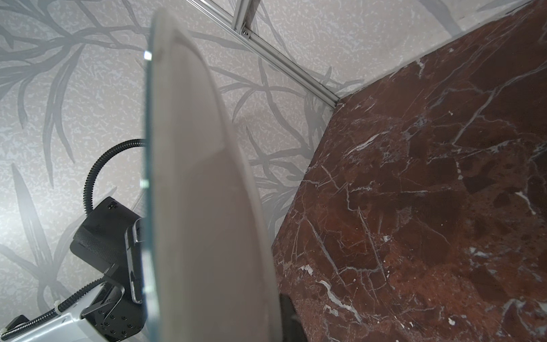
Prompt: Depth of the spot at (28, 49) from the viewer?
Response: Approximately 22.1 in

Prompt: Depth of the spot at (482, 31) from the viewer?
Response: Approximately 15.2 in

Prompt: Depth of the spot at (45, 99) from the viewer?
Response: Approximately 22.5 in

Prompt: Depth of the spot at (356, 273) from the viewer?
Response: Approximately 14.6 in

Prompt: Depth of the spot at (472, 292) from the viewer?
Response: Approximately 9.4 in

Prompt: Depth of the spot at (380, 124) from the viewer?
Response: Approximately 19.8 in

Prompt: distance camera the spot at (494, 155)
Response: Approximately 11.1 in

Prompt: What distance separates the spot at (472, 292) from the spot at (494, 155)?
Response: Approximately 5.9 in

